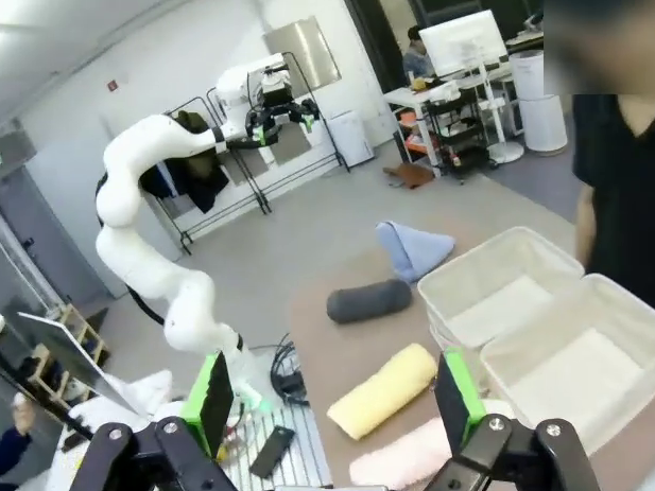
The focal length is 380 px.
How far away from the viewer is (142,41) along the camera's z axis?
3.571 metres

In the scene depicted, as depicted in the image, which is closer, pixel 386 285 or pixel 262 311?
pixel 386 285

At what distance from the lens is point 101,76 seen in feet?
11.819

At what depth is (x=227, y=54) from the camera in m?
3.860

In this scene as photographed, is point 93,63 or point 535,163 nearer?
point 535,163

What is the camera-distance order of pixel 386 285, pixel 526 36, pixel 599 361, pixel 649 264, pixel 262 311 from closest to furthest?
pixel 649 264
pixel 599 361
pixel 386 285
pixel 262 311
pixel 526 36

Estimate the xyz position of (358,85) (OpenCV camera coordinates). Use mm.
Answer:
(352, -1829, 4148)

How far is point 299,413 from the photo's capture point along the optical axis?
3.142 ft

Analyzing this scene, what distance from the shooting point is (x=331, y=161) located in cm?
445.4

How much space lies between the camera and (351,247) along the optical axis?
2919 millimetres

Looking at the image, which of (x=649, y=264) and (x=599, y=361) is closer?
(x=649, y=264)

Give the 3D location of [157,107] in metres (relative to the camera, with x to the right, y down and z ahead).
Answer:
(-1.924, -1.582, 3.920)

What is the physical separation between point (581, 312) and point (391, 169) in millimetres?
3194

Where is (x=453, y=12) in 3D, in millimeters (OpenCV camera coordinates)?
(1315, -2444, 3373)

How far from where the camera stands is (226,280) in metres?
3.333

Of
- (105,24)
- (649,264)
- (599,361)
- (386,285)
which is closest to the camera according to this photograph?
(649,264)

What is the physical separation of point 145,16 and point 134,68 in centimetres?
62.1

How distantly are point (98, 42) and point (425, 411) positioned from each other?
15.455 ft

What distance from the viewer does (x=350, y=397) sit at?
679 mm

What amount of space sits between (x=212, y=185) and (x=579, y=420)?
4.068 m

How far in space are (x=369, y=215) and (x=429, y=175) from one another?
68.8 centimetres

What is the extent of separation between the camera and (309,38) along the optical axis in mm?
3900

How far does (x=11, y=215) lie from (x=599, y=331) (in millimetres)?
4949
